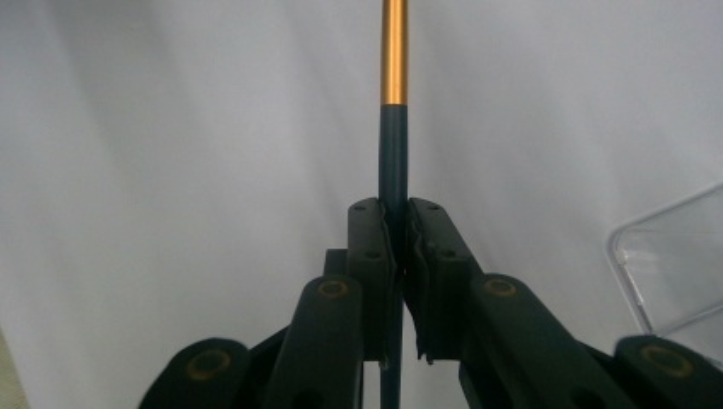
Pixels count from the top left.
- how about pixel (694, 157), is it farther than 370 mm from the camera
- No.
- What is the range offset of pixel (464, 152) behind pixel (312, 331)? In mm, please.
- 100 mm.
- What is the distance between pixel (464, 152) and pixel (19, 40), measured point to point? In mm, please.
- 201 mm.
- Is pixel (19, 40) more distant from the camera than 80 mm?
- Yes.
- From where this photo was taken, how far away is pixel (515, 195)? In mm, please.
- 154 mm.
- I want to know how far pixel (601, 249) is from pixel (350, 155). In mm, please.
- 111 mm.
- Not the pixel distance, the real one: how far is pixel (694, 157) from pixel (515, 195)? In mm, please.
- 76 mm.
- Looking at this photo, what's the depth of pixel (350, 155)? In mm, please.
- 157 mm.
